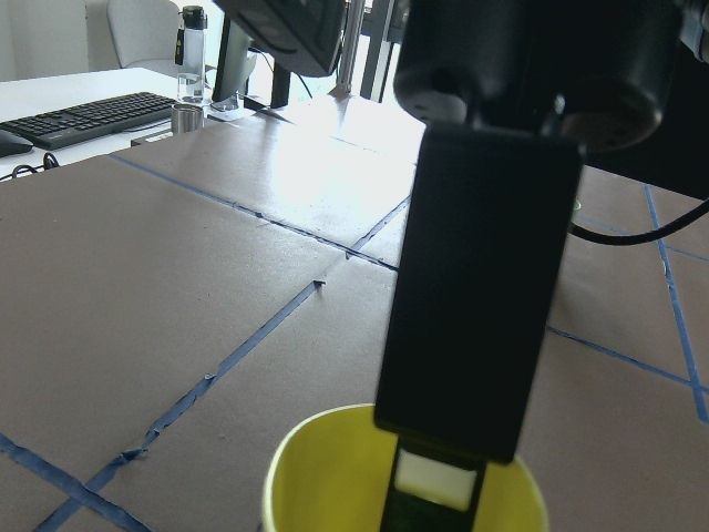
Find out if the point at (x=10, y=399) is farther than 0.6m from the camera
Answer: no
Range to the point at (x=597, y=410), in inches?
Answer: 18.3in
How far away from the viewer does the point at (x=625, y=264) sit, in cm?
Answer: 76.2cm
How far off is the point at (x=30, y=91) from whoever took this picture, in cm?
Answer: 121.4cm
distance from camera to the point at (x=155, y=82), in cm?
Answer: 148.3cm
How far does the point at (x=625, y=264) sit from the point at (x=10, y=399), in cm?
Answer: 76.3cm
